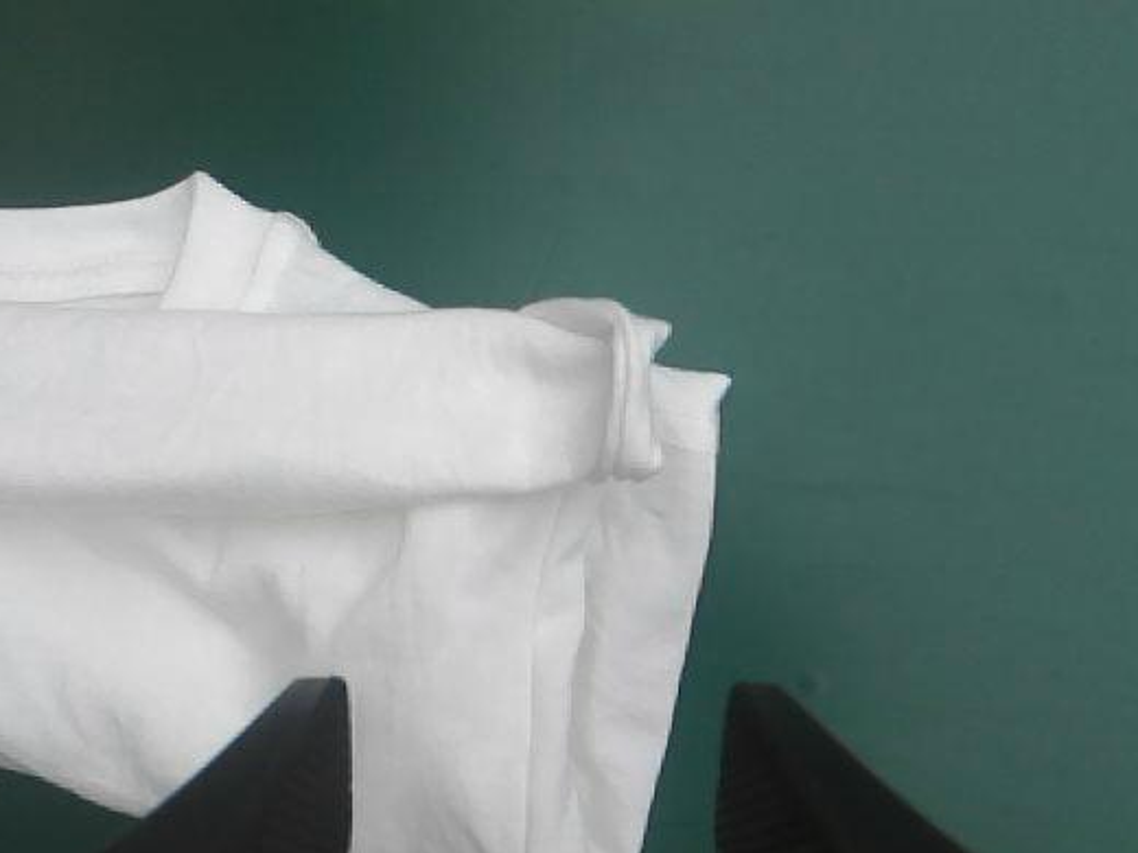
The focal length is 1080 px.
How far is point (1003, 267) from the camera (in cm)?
24.9
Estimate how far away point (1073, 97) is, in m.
0.249
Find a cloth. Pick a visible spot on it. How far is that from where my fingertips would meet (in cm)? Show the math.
Where the fingertips would meet: pixel (534, 758), depth ≈ 12.2 cm
Cloth: pixel (147, 526), depth ≈ 26.5 cm
Ahead = object depth - fingertip depth = 26.5 - 12.2 = 14.3 cm
Right of the fingertips ≈ -9.3 cm
Down from the fingertips ≈ -1.9 cm
Distance = √(ahead² + right² + down²) = √(14.3² + (-9.3)² + (-1.9)²) = 17.2 cm
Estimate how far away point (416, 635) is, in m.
0.248
